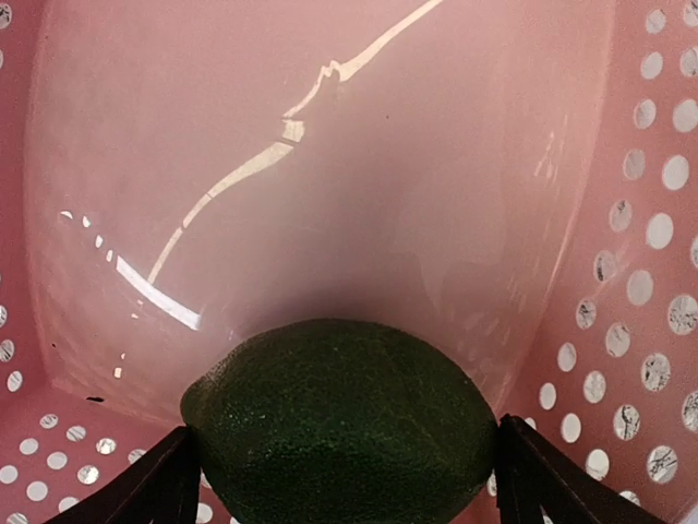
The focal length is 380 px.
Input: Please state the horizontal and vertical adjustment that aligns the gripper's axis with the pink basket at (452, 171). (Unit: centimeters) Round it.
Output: right by 3 cm; up by 7 cm
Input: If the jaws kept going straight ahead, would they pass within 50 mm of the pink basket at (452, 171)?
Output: no
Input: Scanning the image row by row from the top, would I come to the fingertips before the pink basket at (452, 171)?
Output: no
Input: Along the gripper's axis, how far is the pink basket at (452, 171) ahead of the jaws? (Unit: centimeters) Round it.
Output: 4 cm
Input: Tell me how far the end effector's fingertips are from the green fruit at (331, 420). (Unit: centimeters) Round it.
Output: 3 cm
